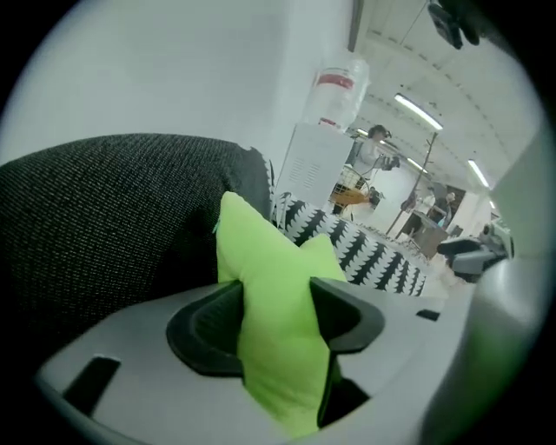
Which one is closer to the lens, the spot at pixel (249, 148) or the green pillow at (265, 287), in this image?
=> the green pillow at (265, 287)
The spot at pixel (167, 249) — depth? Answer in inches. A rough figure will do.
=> 4 in
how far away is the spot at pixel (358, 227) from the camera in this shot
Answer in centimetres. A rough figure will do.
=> 35 cm
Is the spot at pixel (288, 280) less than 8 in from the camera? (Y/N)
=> Y
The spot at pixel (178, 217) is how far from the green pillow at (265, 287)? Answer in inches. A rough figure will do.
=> 4 in
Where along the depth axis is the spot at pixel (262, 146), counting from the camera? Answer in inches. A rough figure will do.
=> 14 in
